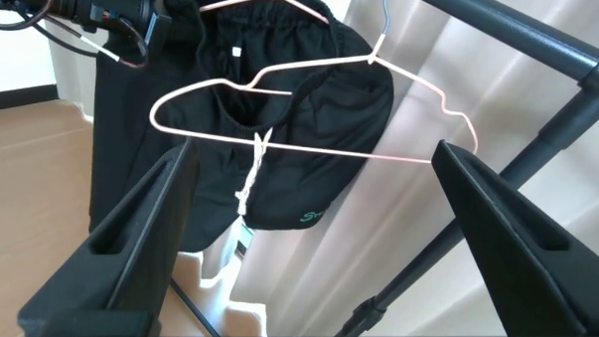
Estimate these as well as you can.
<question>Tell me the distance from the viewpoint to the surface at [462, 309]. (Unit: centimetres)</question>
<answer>The depth is 67.1 centimetres.</answer>
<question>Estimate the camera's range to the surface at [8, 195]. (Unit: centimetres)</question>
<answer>Roughly 123.2 centimetres.</answer>
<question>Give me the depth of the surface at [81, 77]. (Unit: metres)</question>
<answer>1.486 metres, roughly.</answer>
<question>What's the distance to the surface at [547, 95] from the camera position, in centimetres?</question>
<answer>Maybe 41.9 centimetres.</answer>
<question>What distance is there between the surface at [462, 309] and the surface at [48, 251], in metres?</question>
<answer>About 1.343 metres, straight-line.</answer>
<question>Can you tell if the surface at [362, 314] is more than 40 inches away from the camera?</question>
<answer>Nope.</answer>
